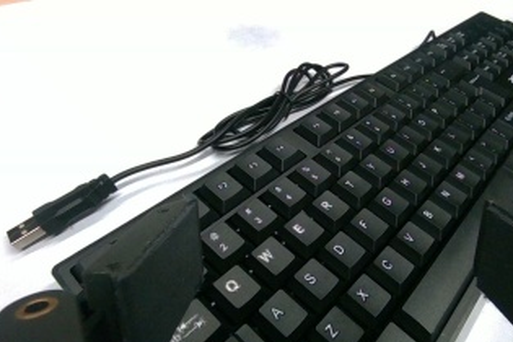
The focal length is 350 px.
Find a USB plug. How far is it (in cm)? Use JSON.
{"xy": [67, 209], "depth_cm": 15.7}
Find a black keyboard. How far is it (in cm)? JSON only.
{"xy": [333, 305], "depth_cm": 13.8}
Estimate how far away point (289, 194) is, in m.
0.164
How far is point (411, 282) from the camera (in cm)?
14.9
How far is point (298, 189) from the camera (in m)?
0.167
